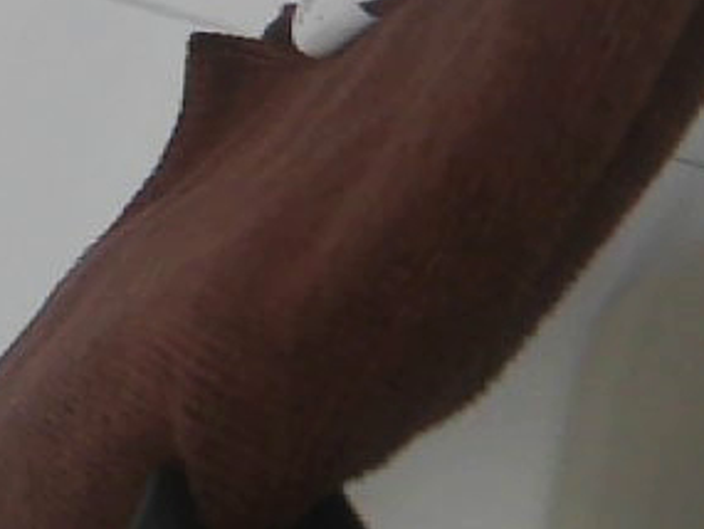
<question>Determine whether the spot at <347, 473> is positioned at a distance of less than 6 cm from the camera.</question>
<answer>No.</answer>
<question>Next: the folded towel located at <423, 250> or the spot at <552, 376>, which is closer to the camera?</question>
<answer>The folded towel located at <423, 250>.</answer>
<question>Measure how much further back the spot at <85, 23> is relative to the spot at <433, 337>.</question>
<answer>34.3 cm.</answer>
